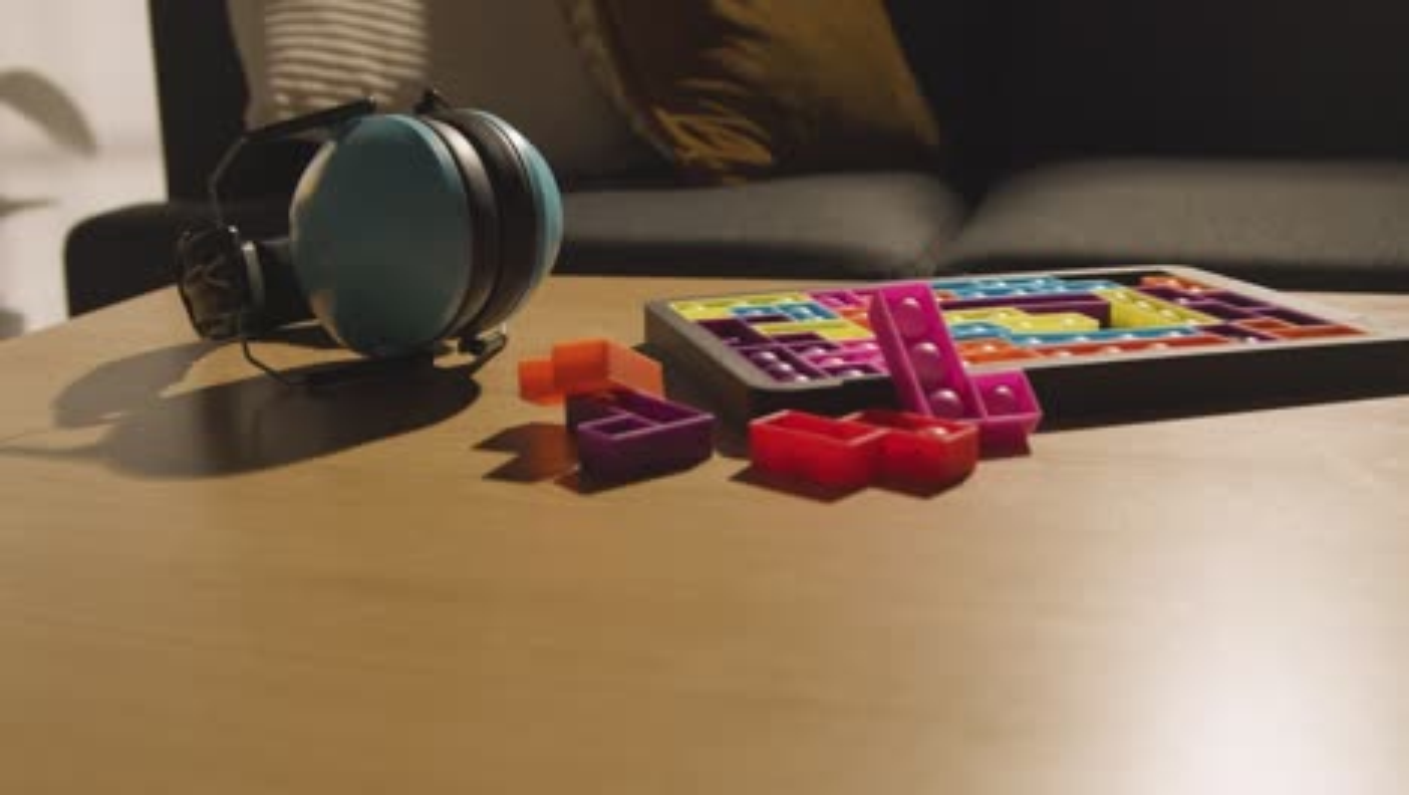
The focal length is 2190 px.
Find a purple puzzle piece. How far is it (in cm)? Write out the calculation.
Pixel: (946, 371)
Edge pixels: (871, 302), (1025, 444)
Size in pixels = √((1025 − 871)² + (444 − 302)²) = 209 px
True size ≈ 7.3 cm
Depth = focal length × true size ÷ size in pixels = 2190 × 7.3 ÷ 209 = 76.5 cm
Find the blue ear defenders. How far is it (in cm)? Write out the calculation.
Pixel: (386, 236)
Edge pixels: (179, 287), (558, 194)
Size in pixels = √((558 − 179)² + (287 − 194)²) = 390 px
True size ≈ 14.3 cm
Depth = focal length × true size ÷ size in pixels = 2190 × 14.3 ÷ 390 = 80.3 cm
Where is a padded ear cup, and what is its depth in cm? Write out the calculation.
Pixel: (386, 236)
Edge pixels: (380, 115), (389, 353)
Size in pixels = √((389 − 380)² + (353 − 115)²) = 238 px
True size ≈ 8.7 cm
Depth = focal length × true size ÷ size in pixels = 2190 × 8.7 ÷ 238 = 80.1 cm
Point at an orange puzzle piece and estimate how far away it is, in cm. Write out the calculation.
Pixel: (588, 371)
Edge pixels: (519, 377), (657, 365)
Size in pixels = √((657 − 519)² + (377 − 365)²) = 139 px
True size ≈ 5.1 cm
Depth = focal length × true size ÷ size in pixels = 2190 × 5.1 ÷ 139 = 80.4 cm
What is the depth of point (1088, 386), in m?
0.783
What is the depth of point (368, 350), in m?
0.838
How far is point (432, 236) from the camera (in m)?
0.787
